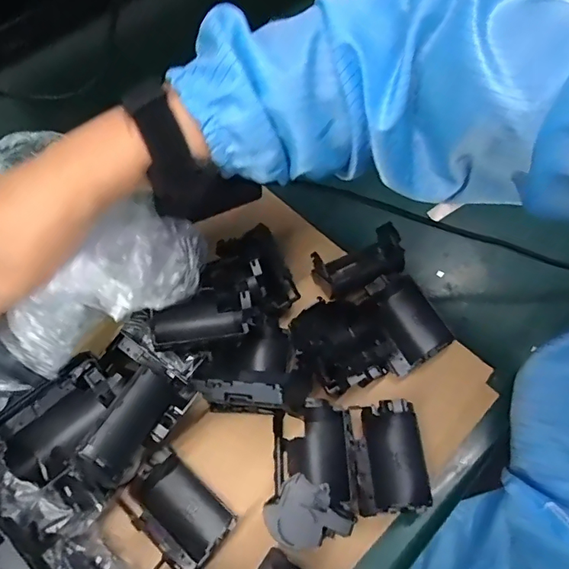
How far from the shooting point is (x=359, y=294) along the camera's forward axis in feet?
1.24

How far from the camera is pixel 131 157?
239 millimetres

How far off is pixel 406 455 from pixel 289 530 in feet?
0.36

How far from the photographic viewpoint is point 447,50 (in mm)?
228

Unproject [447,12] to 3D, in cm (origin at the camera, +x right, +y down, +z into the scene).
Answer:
(8.0, -13.3, 22.7)

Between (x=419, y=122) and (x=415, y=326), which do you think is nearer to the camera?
(x=419, y=122)

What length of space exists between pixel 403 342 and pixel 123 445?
21.7cm

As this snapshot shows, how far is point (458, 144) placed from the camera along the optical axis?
25.4 cm

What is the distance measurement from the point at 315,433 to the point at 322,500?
0.07 meters

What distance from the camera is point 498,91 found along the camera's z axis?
0.690 feet

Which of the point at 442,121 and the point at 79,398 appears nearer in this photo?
the point at 442,121

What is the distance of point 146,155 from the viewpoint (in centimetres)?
24.1

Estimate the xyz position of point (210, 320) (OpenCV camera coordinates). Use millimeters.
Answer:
(-55, 27, 349)

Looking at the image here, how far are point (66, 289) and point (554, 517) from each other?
28.1 cm

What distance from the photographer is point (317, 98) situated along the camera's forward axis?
9.68 inches

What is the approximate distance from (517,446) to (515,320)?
13.4 cm

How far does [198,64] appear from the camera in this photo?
0.790ft

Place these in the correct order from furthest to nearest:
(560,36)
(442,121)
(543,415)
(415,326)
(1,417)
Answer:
1. (415,326)
2. (1,417)
3. (543,415)
4. (442,121)
5. (560,36)

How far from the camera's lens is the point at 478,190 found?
303 millimetres

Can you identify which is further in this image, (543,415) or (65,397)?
(65,397)

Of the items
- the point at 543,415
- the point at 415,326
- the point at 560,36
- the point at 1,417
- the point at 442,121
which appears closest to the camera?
the point at 560,36

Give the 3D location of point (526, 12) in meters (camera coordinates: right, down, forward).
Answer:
(0.120, -0.135, 0.228)

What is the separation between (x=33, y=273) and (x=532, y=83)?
0.26 meters
